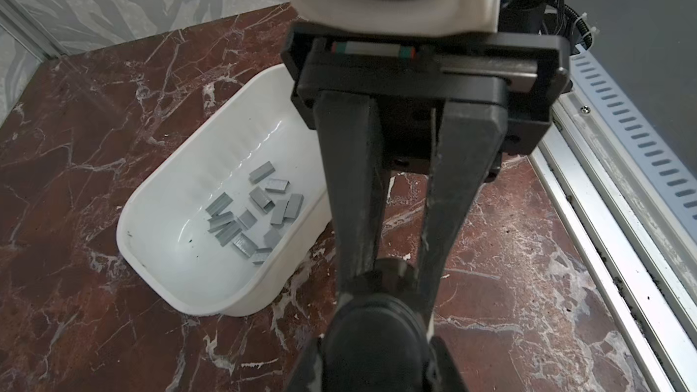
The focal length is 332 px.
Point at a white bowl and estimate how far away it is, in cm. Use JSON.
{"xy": [153, 241], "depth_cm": 31.5}
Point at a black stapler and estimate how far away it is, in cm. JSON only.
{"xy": [377, 321], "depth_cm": 8.0}
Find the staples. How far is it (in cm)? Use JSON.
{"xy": [252, 217], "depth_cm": 35.1}
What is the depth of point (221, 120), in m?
0.36
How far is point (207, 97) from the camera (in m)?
0.47
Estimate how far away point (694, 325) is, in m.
0.25
